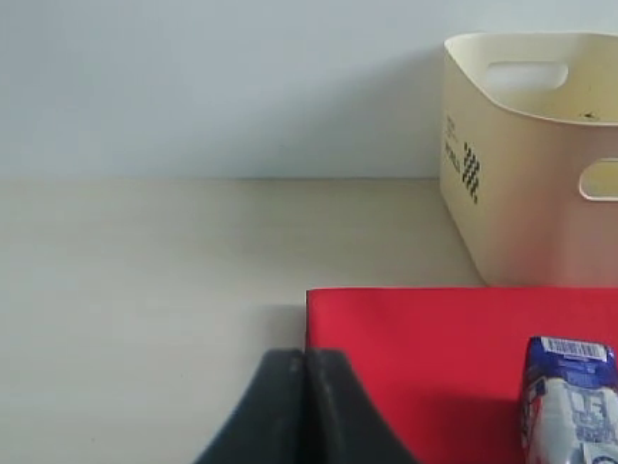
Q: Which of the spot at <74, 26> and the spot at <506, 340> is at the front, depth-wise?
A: spot at <506, 340>
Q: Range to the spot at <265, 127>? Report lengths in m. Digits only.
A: 0.663
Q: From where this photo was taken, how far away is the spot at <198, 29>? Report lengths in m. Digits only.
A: 0.615
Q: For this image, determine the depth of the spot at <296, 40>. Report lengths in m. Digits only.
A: 0.620
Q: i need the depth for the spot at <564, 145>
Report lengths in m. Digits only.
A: 0.421
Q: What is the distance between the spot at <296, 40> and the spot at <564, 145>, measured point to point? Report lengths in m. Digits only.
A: 0.284
